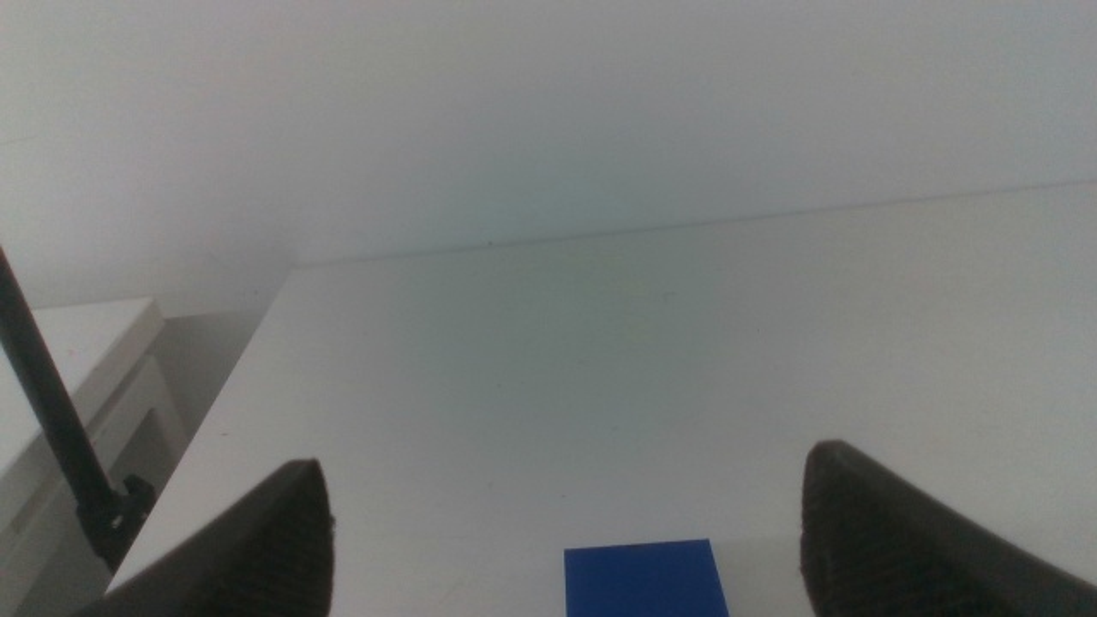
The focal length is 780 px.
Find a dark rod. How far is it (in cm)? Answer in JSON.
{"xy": [52, 412], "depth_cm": 44.9}
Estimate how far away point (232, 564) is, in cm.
8.7
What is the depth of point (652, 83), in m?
0.566
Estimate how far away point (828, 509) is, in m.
0.108
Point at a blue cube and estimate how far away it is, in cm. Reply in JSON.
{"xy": [647, 576], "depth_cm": 25.6}
